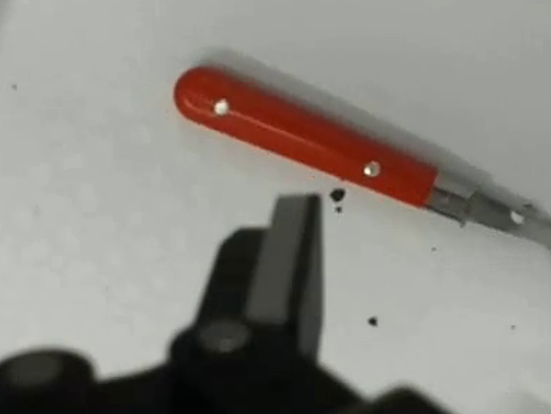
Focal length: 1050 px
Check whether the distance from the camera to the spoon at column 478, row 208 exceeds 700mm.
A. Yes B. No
B
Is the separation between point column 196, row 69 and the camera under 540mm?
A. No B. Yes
B
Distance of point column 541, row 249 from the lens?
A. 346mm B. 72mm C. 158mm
A
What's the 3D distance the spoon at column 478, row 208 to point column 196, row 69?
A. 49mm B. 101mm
B
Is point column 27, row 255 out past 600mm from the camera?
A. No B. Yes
A
